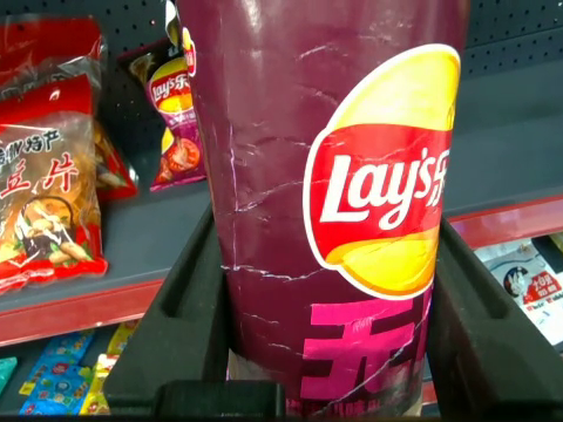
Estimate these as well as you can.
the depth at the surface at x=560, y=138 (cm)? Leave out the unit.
43.3
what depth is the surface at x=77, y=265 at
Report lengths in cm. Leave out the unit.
42.0
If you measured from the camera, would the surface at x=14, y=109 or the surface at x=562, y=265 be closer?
surface at x=14, y=109
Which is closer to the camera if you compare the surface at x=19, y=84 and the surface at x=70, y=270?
surface at x=70, y=270
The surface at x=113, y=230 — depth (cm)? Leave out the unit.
48.1
